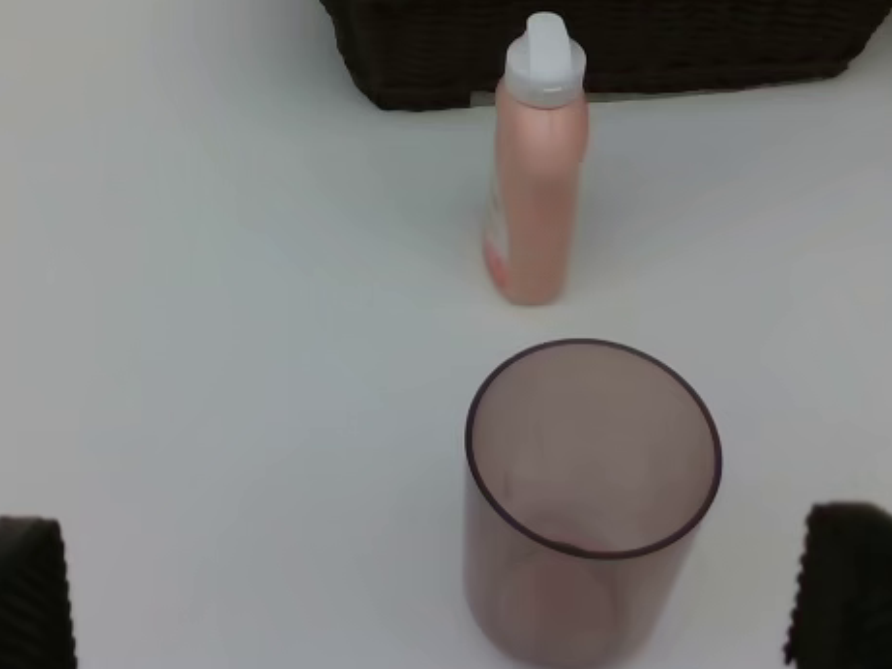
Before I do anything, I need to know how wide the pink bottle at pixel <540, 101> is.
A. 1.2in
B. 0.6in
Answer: A
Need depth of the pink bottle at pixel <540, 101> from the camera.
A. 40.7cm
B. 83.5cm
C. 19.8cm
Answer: A
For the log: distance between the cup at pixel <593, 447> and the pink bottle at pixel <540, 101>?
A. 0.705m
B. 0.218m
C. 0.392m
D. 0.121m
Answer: D
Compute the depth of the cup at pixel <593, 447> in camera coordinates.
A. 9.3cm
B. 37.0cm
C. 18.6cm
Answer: B
